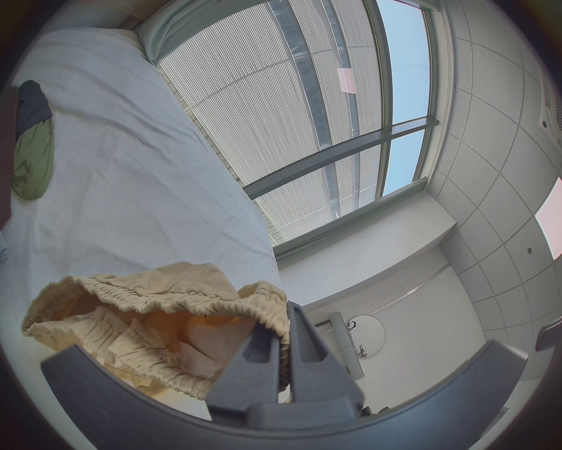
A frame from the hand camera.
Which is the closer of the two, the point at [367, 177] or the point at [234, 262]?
the point at [234, 262]
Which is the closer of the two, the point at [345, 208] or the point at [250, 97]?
the point at [250, 97]
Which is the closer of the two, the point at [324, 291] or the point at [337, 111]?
the point at [337, 111]
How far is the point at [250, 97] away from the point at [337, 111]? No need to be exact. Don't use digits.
seventy-six centimetres
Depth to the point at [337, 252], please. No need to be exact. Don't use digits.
one hundred ninety-six centimetres
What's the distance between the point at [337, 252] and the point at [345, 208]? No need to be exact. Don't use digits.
sixty-three centimetres
